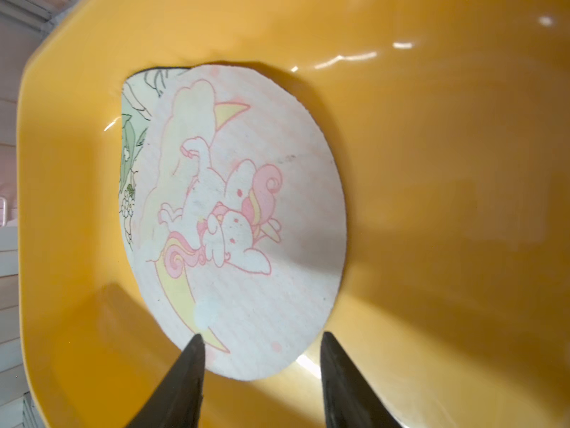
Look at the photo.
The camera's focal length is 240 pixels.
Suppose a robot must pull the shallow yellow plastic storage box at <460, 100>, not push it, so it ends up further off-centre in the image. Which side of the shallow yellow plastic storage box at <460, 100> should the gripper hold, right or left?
Right.
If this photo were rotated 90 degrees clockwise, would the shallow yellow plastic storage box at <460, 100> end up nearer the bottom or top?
Bottom.
